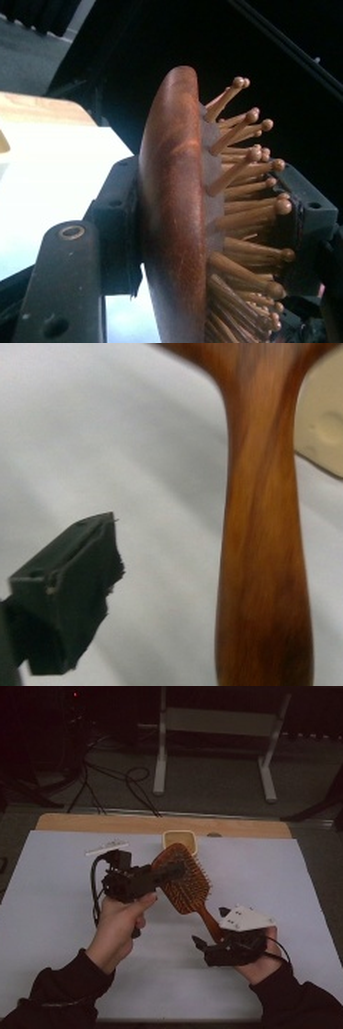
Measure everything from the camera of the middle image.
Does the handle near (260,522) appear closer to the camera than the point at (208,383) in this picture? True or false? True
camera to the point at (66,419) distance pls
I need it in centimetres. About 31.4 cm
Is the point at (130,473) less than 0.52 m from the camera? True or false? True
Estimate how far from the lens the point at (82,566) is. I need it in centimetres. About 7.5 cm
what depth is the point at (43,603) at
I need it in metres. About 0.065 m
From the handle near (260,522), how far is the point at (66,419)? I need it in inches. About 11.0 in
